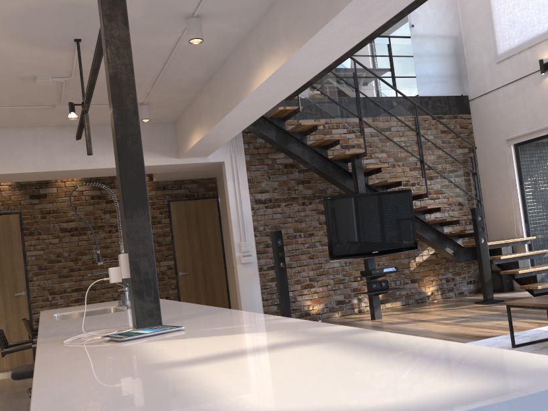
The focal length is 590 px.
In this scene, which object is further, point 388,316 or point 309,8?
point 388,316

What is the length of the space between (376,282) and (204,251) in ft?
10.0

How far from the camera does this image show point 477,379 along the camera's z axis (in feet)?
2.89

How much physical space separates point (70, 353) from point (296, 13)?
2768 millimetres

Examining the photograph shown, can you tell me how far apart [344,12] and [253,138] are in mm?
4294

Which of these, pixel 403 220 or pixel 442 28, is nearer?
pixel 403 220

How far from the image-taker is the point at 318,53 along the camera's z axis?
394cm

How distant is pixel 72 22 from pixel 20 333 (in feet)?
17.3

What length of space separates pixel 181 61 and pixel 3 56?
1.40m

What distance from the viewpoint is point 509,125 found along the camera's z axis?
8210 millimetres

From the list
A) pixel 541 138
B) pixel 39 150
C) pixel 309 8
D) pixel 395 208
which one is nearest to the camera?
pixel 309 8

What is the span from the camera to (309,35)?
367 cm

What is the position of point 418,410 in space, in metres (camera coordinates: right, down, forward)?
(0.19, 0.27, 0.75)

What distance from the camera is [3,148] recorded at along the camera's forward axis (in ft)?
21.1

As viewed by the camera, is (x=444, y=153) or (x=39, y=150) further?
(x=444, y=153)

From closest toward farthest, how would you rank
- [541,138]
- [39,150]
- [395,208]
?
[39,150] < [395,208] < [541,138]

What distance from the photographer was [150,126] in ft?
23.2

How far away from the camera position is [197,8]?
13.3ft

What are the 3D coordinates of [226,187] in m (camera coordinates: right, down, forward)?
(-0.61, -0.23, 7.41)

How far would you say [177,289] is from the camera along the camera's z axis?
871 cm

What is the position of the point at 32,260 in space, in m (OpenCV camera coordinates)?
(-3.34, 0.76, 8.03)

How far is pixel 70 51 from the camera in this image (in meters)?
4.53

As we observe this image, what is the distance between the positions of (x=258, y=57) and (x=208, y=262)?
16.3 feet
